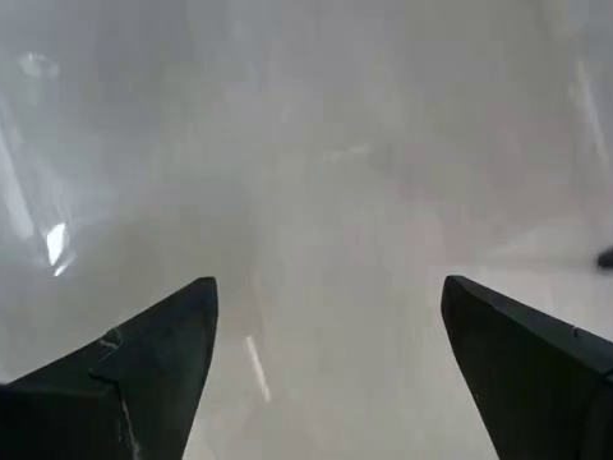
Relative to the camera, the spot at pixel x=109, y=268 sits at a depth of 17.0 centimeters.
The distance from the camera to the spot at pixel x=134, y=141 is 17.7 centimeters.
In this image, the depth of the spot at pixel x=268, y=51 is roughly 20.4 centimeters.
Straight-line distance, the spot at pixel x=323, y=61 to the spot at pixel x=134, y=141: 10.4 centimeters.
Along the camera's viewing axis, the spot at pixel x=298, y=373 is 19.9 centimeters out.
